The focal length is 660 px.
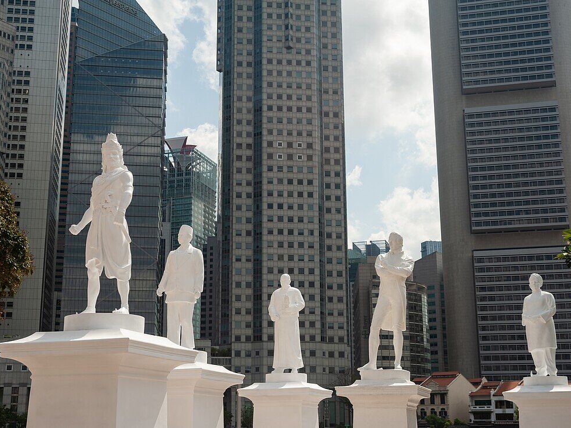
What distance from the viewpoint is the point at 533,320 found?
15266 millimetres

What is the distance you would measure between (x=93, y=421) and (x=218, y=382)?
17.8 ft

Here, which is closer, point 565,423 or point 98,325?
point 98,325

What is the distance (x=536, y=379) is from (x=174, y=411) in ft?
26.6

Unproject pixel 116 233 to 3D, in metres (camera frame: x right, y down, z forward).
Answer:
(-2.42, 0.27, 9.34)

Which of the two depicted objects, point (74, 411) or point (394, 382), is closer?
point (74, 411)

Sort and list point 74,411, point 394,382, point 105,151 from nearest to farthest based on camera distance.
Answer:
point 74,411 → point 105,151 → point 394,382

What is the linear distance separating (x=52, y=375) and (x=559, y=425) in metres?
11.2

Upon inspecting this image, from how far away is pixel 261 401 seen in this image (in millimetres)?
15359

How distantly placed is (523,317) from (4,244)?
1233cm

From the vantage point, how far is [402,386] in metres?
13.7

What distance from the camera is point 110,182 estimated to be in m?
9.42

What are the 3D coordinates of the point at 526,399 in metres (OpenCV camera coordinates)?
(5.36, 4.14, 14.71)

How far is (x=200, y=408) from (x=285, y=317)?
13.0 feet

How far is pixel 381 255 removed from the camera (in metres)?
14.8

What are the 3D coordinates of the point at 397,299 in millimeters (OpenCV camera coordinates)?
(2485, 1902, 14596)

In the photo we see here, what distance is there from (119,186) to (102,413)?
3.24 meters

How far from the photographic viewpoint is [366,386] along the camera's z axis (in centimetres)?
1396

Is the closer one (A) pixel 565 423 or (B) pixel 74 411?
(B) pixel 74 411

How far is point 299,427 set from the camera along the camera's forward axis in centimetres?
1512

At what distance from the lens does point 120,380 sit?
8104mm

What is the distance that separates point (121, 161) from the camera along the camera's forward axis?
32.7 feet

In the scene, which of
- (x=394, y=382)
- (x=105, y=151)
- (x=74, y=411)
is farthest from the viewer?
(x=394, y=382)
